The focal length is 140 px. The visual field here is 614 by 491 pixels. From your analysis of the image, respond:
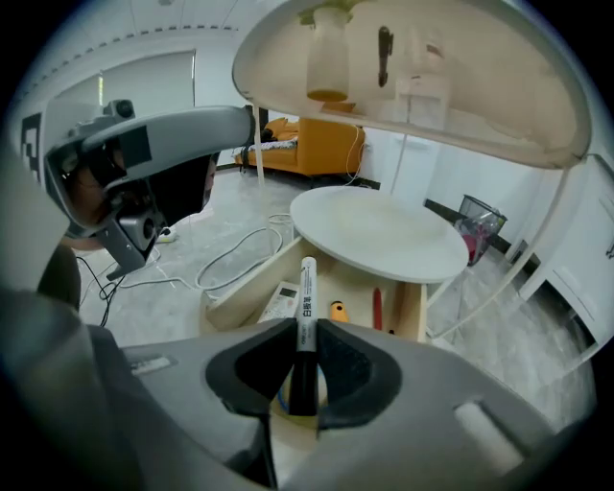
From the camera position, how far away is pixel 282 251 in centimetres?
25.3

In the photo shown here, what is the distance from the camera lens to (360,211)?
0.34m

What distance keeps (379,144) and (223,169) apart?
9.336ft

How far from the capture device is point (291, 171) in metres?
1.04

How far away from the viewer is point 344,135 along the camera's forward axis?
3.051ft

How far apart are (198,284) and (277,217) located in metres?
0.48

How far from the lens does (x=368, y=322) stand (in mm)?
223

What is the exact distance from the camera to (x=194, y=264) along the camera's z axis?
0.44m

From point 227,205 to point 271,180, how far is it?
0.70 metres

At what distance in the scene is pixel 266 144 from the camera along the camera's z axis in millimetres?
1129

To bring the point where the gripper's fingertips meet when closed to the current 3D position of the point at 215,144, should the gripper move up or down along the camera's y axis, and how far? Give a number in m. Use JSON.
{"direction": "up", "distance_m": 0.110}

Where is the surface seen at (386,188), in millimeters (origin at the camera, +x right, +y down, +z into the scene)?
(532, -397, 875)

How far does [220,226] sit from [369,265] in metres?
0.71

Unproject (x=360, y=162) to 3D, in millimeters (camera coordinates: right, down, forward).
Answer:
(489, -785, 1193)

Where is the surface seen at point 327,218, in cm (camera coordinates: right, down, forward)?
(4.2, -6.0, 29.9)

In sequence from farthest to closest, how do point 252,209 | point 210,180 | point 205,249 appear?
point 252,209 > point 205,249 > point 210,180

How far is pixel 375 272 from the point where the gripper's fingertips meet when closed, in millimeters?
122

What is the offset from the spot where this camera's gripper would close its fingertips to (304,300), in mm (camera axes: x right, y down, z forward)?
(4, -6, 14)

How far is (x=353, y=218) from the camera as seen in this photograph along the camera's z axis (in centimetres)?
30.9

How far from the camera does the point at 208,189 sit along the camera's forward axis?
0.390ft

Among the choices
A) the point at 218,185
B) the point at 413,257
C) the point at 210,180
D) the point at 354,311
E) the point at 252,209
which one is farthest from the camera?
the point at 218,185

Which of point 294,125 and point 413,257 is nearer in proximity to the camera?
point 413,257

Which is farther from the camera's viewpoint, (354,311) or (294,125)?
(294,125)

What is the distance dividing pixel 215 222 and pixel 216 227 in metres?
0.06

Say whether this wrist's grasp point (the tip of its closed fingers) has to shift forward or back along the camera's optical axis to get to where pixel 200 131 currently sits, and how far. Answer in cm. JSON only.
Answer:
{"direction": "back", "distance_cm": 5.2}

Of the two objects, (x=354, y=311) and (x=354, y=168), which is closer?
(x=354, y=311)

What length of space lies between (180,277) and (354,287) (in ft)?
1.75
